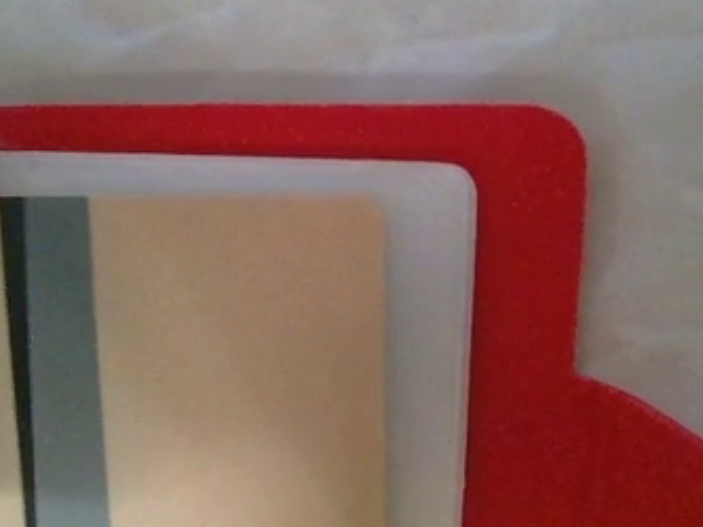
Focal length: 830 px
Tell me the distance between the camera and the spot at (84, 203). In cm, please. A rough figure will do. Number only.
10
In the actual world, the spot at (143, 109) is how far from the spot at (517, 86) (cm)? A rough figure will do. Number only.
5
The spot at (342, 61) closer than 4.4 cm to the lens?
No.
